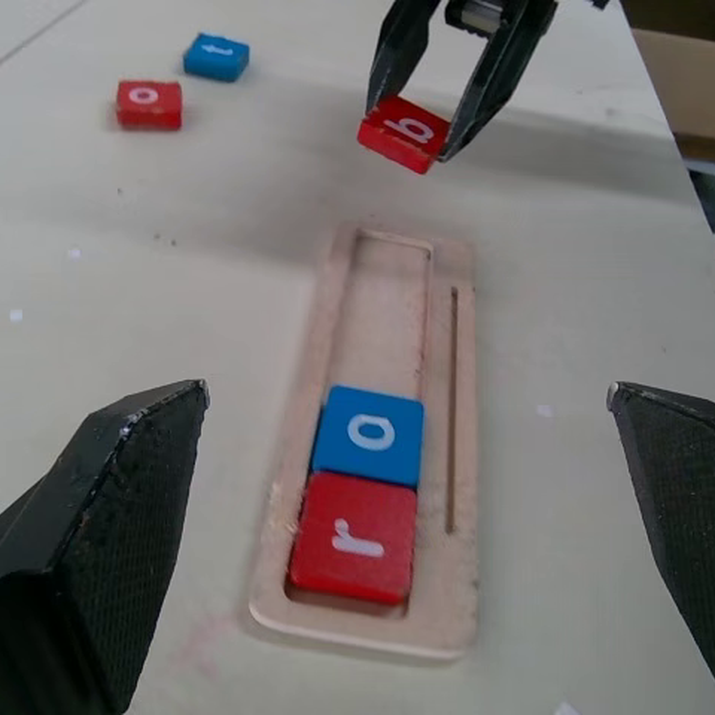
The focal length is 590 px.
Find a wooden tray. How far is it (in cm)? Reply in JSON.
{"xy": [393, 298], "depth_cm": 22.4}
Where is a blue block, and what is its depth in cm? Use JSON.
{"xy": [371, 431], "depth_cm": 17.9}
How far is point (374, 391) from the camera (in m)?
0.194
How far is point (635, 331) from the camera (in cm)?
24.1
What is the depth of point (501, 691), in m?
0.144
